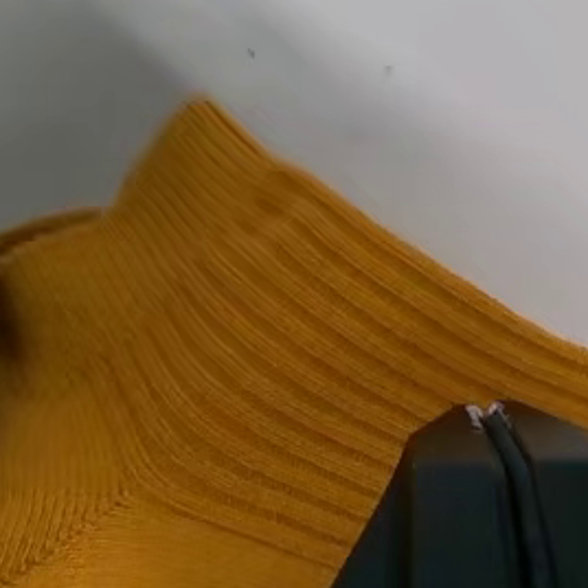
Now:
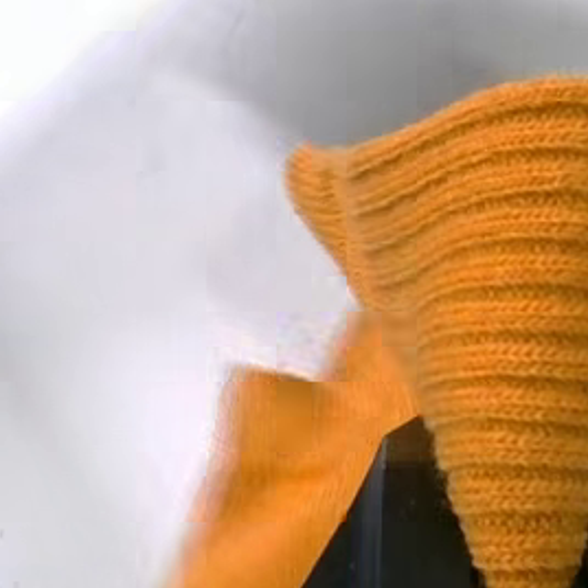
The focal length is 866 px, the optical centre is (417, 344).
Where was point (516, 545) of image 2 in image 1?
moved
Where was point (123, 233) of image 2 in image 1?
out of view
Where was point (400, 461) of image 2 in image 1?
on the gripper
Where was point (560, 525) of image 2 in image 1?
moved
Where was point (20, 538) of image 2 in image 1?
out of view
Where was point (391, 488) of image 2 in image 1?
on the gripper
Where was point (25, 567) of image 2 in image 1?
out of view
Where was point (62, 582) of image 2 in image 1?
out of view
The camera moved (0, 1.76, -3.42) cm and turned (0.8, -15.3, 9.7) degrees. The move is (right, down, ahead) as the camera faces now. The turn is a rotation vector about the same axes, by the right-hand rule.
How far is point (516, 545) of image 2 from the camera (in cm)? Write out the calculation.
In image 1: it moved, so can't triangulate
Depth by eye ≈ 6.4 cm
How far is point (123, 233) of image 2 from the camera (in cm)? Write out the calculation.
In image 1: out of view, so can't triangulate
Depth by eye ≈ 23.4 cm
